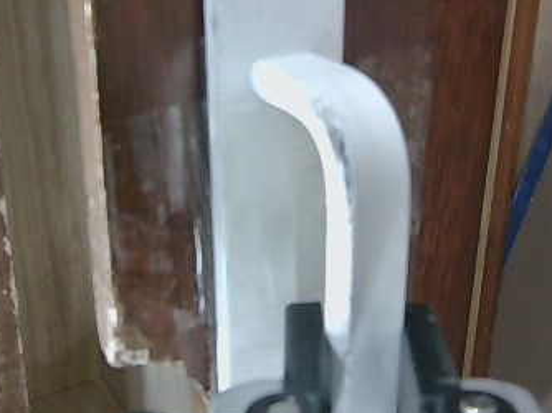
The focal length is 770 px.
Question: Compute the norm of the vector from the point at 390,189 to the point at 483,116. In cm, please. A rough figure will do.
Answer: 16 centimetres.

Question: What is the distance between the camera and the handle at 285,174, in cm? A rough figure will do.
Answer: 15 centimetres.

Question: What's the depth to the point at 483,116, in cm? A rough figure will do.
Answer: 27 centimetres.

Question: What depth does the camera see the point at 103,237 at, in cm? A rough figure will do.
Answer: 14 centimetres.

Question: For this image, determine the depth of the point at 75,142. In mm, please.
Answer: 199 millimetres.

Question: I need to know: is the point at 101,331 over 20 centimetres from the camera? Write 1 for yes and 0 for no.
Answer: 0

